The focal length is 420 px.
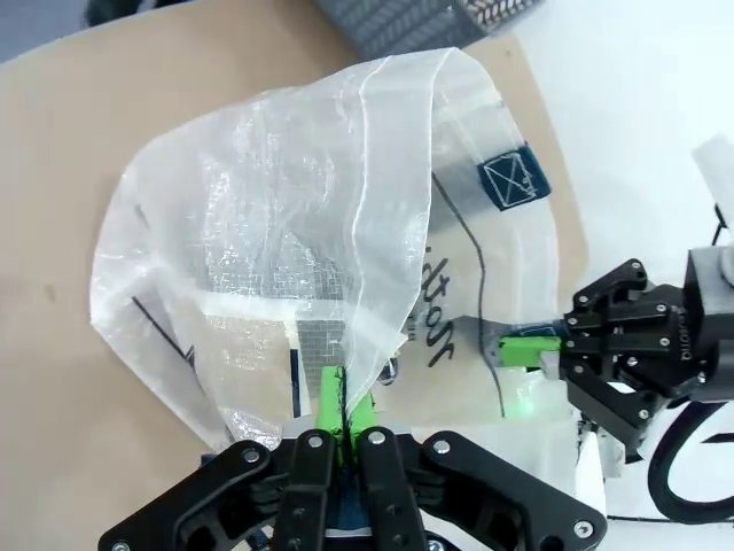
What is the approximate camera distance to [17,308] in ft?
0.734

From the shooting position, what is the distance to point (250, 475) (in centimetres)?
9.4

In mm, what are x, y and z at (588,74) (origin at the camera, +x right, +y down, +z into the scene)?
(679, -633, 1033)

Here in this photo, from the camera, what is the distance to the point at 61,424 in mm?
237

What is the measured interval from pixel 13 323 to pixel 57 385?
0.057 m

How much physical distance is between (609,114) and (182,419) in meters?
1.349

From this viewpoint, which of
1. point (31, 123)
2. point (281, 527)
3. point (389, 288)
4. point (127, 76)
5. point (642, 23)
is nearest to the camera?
point (281, 527)

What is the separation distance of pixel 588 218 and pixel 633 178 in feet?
0.803

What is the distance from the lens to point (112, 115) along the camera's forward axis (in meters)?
0.271

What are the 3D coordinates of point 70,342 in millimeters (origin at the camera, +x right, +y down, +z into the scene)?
(-217, 45, 249)

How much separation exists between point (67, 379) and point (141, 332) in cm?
7.1

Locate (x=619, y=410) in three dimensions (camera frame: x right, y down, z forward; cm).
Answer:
(12.6, 6.4, 17.4)

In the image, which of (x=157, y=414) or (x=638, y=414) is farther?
(x=157, y=414)

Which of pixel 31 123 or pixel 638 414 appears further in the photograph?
pixel 31 123

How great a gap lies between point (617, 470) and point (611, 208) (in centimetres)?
120.3

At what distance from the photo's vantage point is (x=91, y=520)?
0.783 feet

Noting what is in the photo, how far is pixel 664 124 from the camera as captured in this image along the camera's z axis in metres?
0.969

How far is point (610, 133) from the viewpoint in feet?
3.647

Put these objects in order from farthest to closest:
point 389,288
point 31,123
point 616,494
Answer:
point 616,494, point 31,123, point 389,288

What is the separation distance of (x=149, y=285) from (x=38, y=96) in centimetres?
18.4

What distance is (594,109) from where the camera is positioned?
109.5cm

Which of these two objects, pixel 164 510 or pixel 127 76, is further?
pixel 127 76

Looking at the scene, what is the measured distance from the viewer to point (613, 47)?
0.929 m
